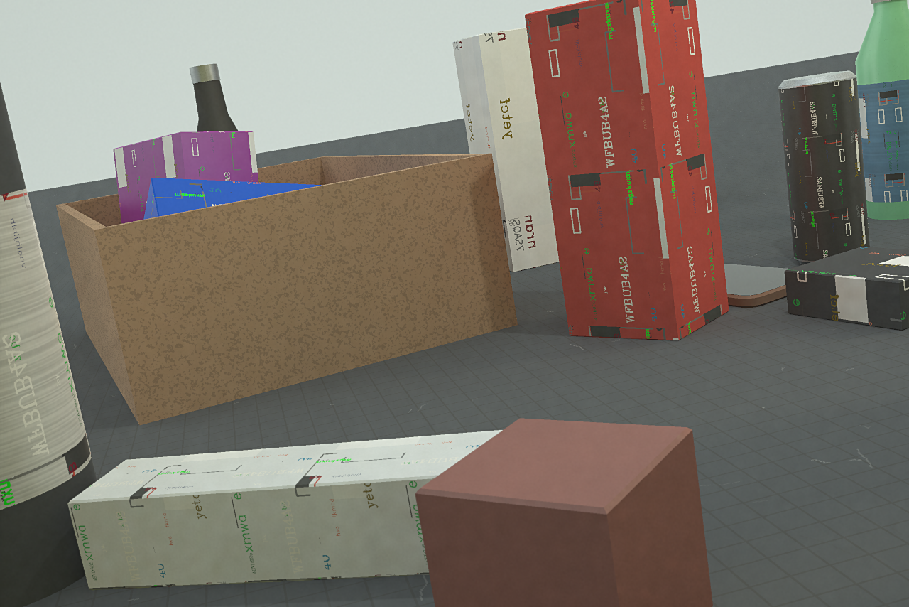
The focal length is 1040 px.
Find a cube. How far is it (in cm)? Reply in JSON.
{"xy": [569, 519], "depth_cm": 26.5}
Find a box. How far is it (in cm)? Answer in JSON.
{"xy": [263, 514], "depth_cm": 37.9}
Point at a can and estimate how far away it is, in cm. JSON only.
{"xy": [824, 165], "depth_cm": 72.6}
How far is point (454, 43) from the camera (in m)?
0.931
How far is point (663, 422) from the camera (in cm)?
48.5
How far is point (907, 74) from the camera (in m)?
0.845
